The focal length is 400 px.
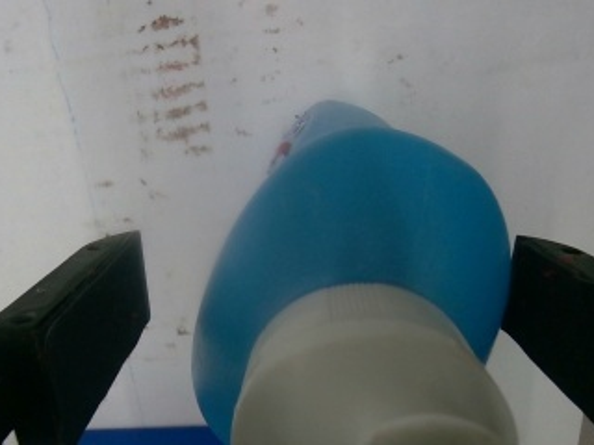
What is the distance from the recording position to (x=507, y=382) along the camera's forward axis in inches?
10.49

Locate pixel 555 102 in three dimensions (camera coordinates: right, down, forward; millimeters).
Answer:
(140, -65, 221)

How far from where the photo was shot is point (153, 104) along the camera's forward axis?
21.5cm

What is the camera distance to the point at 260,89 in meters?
0.214

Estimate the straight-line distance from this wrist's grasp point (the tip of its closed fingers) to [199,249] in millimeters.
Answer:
142

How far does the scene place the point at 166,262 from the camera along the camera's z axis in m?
0.241

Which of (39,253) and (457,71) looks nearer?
(457,71)

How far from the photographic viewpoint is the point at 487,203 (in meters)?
0.072

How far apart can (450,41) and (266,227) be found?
0.640 ft

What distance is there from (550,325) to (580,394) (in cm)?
1.3

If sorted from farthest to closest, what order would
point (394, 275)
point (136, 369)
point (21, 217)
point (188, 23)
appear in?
point (136, 369)
point (21, 217)
point (188, 23)
point (394, 275)

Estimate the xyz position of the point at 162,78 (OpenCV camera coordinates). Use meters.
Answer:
(-0.072, -0.077, 0.211)

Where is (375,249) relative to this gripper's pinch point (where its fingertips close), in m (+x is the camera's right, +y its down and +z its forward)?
(0.007, -0.002, -0.047)

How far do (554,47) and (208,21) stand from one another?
0.181 m

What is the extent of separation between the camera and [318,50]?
213 mm

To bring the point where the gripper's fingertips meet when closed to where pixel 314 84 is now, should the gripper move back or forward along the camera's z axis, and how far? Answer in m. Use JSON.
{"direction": "forward", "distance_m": 0.104}

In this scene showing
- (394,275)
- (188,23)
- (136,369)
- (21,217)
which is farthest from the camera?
(136,369)

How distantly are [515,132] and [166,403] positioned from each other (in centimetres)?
27.6

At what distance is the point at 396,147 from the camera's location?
70mm

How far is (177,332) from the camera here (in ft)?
0.836

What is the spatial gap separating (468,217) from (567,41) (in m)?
0.205

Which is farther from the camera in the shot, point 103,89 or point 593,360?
point 103,89

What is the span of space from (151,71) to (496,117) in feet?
0.619

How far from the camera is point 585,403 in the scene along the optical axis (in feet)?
0.243

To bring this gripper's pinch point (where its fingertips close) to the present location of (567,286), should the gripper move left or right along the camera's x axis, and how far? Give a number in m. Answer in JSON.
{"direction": "right", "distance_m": 0.045}

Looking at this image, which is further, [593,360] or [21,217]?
[21,217]

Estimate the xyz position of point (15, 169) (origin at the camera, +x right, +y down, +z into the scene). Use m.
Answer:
(-0.163, -0.031, 0.224)
